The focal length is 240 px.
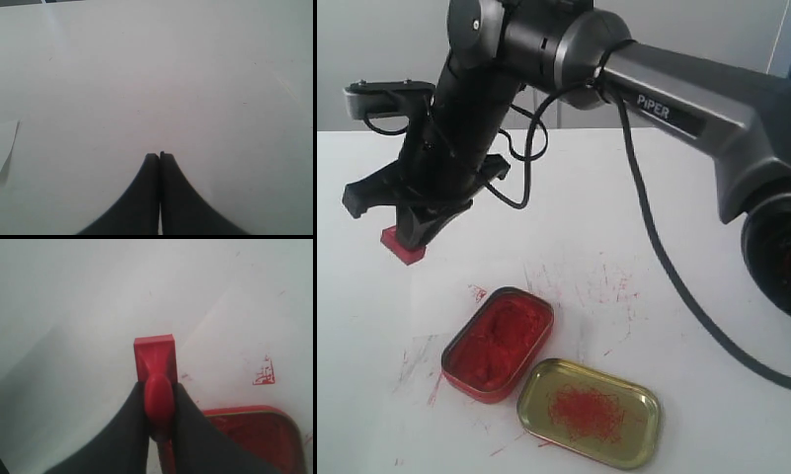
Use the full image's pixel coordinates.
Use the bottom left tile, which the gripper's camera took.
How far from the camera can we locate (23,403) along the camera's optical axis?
0.33m

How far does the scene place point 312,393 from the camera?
21.6 centimetres

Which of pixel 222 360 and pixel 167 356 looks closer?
pixel 167 356

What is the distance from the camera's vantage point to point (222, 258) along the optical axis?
0.24 m

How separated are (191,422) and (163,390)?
0.02 metres

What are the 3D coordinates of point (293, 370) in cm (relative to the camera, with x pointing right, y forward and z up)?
(12.5, 22.1, -2.3)

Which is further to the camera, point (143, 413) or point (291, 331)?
point (291, 331)

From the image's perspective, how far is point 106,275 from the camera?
0.28 m

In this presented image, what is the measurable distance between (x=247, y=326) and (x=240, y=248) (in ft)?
0.25

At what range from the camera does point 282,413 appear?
0.22 m

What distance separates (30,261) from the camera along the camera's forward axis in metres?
0.32

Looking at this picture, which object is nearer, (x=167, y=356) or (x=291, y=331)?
(x=167, y=356)

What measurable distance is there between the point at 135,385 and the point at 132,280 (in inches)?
7.27

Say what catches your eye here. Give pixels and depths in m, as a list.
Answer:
- red stamp (155, 356): 0.110 m
- white paper (234, 337): 0.237 m
- open ink tin (254, 434): 0.222 m

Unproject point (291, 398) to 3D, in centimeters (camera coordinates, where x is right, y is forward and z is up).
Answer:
(12.3, 22.1, -4.8)

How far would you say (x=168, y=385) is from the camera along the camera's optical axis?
0.10 metres

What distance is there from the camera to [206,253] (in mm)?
247

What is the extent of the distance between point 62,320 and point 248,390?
229 mm
